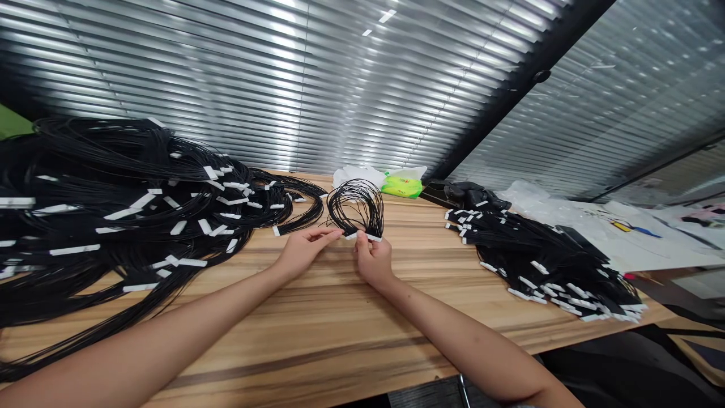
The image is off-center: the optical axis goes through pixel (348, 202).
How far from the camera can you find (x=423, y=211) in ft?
1.837

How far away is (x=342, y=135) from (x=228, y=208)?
1.329ft

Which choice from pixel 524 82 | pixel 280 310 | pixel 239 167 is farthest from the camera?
pixel 524 82

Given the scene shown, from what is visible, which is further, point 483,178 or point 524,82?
point 483,178

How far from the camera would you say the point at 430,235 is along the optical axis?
0.471 metres

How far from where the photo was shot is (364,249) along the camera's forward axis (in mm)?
282

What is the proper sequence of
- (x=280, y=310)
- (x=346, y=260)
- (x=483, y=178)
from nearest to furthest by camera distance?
(x=280, y=310)
(x=346, y=260)
(x=483, y=178)

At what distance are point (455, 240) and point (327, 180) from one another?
0.420m

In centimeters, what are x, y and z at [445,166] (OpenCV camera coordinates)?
(36.9, -18.3, 67.9)

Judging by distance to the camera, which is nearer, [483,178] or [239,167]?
[239,167]

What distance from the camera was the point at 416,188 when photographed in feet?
1.893

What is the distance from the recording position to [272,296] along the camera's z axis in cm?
26.1

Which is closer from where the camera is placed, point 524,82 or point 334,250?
point 334,250

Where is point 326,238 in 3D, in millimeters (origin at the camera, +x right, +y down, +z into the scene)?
(-34, 75, 283)

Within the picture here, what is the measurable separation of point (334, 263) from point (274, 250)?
11.6 cm

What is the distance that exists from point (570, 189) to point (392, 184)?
57.09 inches

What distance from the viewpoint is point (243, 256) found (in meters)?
0.308

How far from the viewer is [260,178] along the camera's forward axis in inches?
18.90

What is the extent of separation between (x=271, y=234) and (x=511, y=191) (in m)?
0.959

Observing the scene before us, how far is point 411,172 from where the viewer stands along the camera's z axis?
22.27 inches

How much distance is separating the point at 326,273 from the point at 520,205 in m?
0.862

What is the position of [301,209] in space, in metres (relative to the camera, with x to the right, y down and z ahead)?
(-0.112, 0.021, 0.426)

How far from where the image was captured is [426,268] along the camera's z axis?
1.226 feet
